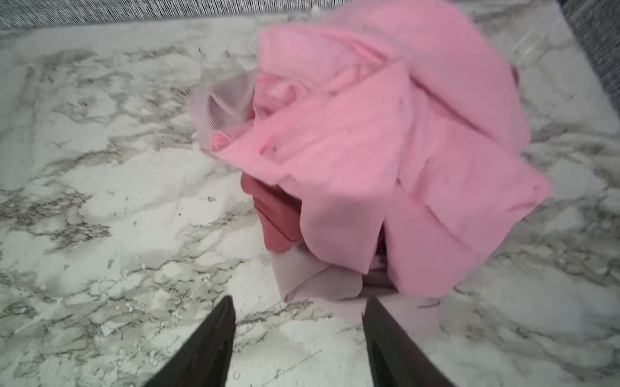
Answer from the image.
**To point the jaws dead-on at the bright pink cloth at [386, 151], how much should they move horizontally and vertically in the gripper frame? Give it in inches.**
2 in right; 2 in up

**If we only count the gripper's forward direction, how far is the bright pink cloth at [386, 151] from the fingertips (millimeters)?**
58 mm

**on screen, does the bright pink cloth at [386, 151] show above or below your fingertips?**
above

